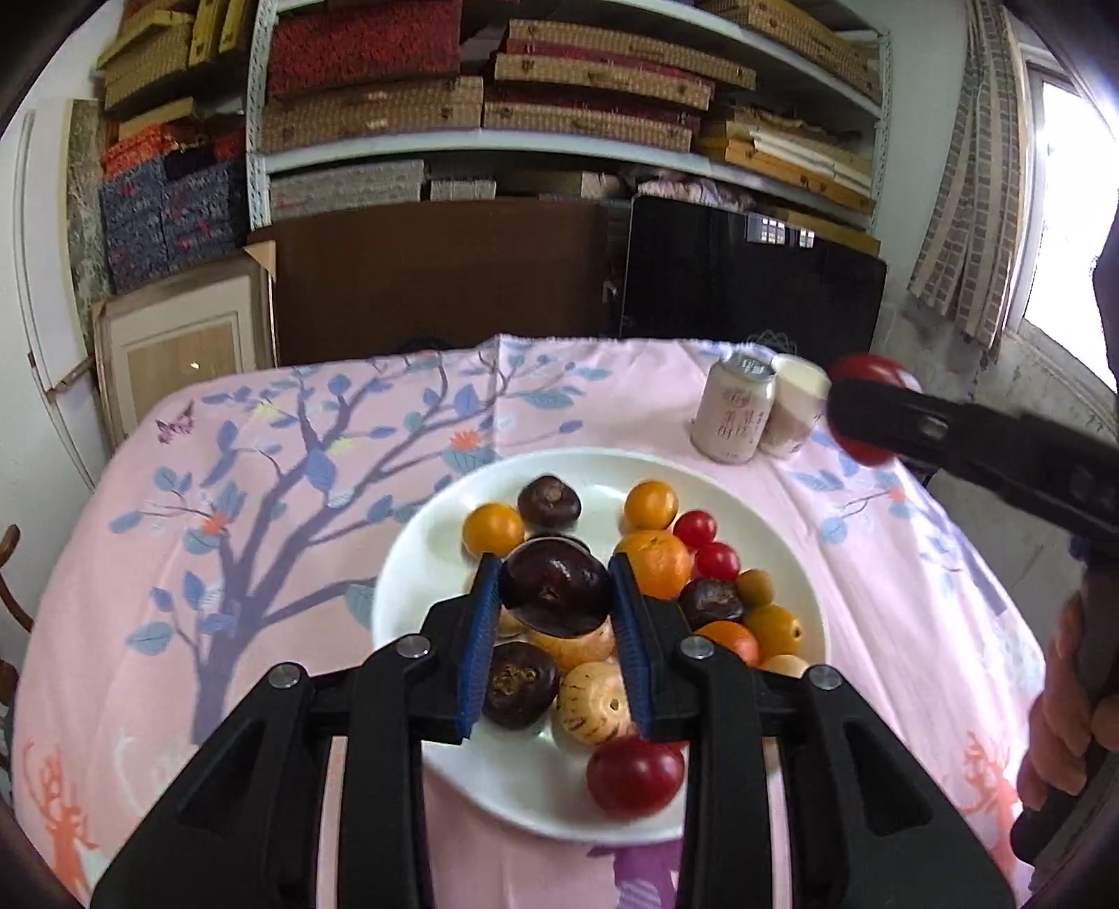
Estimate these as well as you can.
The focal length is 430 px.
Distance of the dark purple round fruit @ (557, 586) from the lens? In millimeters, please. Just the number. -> 104
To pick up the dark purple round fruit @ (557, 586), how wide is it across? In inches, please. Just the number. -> 1.2
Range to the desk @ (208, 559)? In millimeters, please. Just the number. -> 235
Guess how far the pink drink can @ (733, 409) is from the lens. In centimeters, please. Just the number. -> 34.3
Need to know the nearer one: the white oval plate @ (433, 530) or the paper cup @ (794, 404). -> white oval plate
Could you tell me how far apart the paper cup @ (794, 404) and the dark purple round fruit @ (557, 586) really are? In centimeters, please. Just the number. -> 33.3
